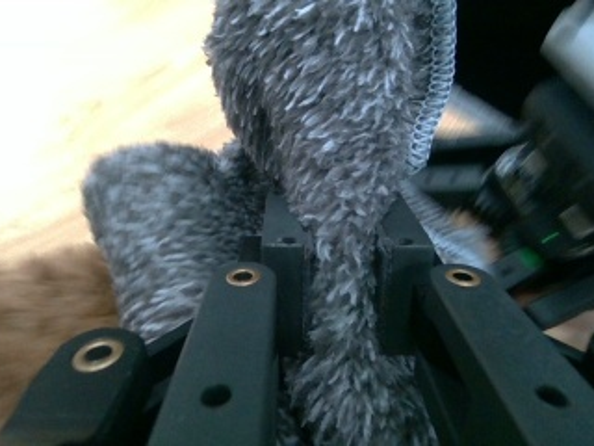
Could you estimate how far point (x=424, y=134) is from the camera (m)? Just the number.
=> 0.125
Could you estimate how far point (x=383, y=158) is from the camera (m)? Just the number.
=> 0.091
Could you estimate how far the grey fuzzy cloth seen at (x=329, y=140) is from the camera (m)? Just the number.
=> 0.091
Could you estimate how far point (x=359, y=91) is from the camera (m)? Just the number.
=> 0.089
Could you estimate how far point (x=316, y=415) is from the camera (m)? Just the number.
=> 0.084
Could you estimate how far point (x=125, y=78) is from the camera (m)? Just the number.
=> 0.317
